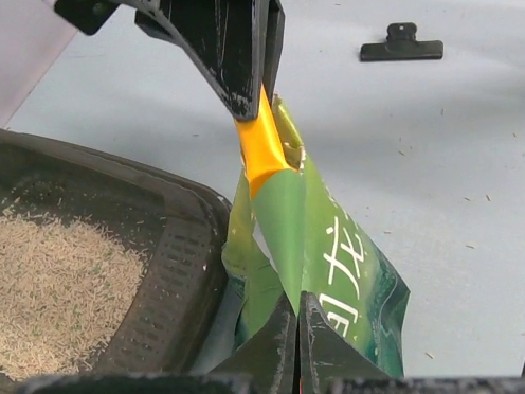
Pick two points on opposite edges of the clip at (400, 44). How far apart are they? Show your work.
Real span ≈ 4.8 cm
Opposite edges: (400, 22), (401, 60)
Span in the image = √((401 − 400)² + (60 − 22)²) = 38 px
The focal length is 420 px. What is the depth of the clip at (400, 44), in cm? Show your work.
Distance = focal length × real span / span in the image = 420 × 4.8 / 38 = 53.1 cm
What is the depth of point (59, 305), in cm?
44.8
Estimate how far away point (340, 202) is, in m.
0.457
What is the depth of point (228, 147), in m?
0.499
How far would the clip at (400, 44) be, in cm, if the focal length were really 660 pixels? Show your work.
Distance = focal length × real span / span in the image = 660 × 4.8 / 38 = 83.4 cm
